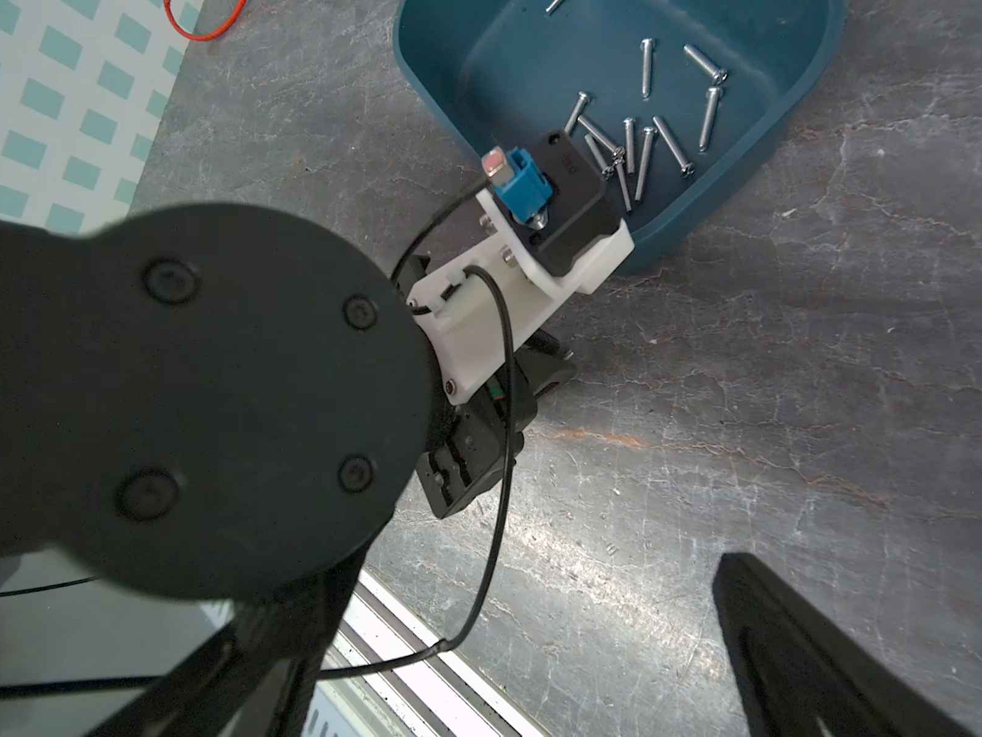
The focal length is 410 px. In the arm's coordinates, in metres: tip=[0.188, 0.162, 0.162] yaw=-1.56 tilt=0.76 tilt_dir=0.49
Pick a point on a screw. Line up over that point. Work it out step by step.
Screw: pixel (661, 126)
Going straight down, the gripper lands at: (634, 504)
Gap right in the image ≈ 0.027 m
Gap up in the image ≈ 0.212 m
Image right, in the arm's axes = (cos(yaw), sin(yaw)) = (cos(-1.56), sin(-1.56)) = (0.011, -1.000)
Image up, in the arm's axes = (-sin(yaw), cos(yaw)) = (1.000, 0.011)
Move = gap right · image right + gap up · image up = 0.027 · (0.011, -1.000) + 0.212 · (1.000, 0.011) = (0.212, -0.025) m
New position = tip + move = (0.188, 0.162) + (0.212, -0.025) = (0.400, 0.137) m
Length of the move = √(0.212² + (-0.025)²) = 0.213 m
Already lined up (within 0.02 m)? 0.213 ≥ 0.02, so no
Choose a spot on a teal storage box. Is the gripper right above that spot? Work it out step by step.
Teal storage box: pixel (498, 65)
Going straight down, the gripper lands at: (634, 504)
Gap right in the image ≈ -0.089 m
Gap up in the image ≈ 0.299 m
Image right, in the arm's axes = (cos(yaw), sin(yaw)) = (cos(-1.56), sin(-1.56)) = (0.011, -1.000)
Image up, in the arm's axes = (-sin(yaw), cos(yaw)) = (1.000, 0.011)
Move = gap right · image right + gap up · image up = -0.089 · (0.011, -1.000) + 0.299 · (1.000, 0.011) = (0.298, 0.092) m
New position = tip + move = (0.188, 0.162) + (0.298, 0.092) = (0.486, 0.254) m
Length of the move = √(0.298² + 0.092²) = 0.312 m
Lined up (within 0.02 m)? 0.312 ≥ 0.02, so no
